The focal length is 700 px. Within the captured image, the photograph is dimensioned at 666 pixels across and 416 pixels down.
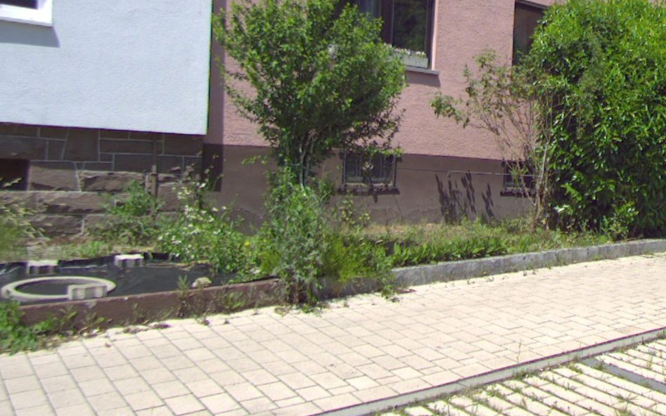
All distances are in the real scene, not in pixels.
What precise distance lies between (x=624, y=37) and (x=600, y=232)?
8.26 feet

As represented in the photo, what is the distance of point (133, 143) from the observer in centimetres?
811

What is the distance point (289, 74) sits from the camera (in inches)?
272

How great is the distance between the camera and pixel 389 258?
647 cm

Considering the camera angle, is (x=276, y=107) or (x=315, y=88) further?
(x=276, y=107)

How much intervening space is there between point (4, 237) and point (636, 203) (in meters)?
7.05

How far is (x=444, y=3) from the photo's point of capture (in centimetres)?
996

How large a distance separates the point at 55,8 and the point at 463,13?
5411mm

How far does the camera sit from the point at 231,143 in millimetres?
8673

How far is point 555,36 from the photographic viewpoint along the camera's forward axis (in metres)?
8.82

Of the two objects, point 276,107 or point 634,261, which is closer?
point 276,107

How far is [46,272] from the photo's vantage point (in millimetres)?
6794

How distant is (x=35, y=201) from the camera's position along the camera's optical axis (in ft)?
25.4

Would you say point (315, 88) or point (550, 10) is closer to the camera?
point (315, 88)

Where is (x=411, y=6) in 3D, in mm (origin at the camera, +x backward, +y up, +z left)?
(-10154, 2867, -1146)

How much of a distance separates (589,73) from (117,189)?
5.71m

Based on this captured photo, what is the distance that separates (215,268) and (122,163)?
82.2 inches

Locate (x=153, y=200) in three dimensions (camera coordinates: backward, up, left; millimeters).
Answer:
(-8148, 89, 1916)

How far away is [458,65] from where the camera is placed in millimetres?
10173

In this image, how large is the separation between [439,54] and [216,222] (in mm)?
4648

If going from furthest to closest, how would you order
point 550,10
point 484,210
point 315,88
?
point 484,210 → point 550,10 → point 315,88

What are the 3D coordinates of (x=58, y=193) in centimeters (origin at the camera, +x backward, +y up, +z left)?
(-780, 16, 275)

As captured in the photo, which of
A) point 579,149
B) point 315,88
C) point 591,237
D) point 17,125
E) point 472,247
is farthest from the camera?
point 579,149
